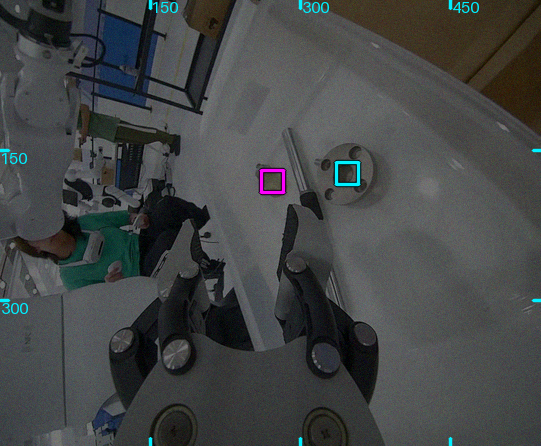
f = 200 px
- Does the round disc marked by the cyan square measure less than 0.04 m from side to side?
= no
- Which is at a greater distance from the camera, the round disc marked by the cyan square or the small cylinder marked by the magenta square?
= small cylinder
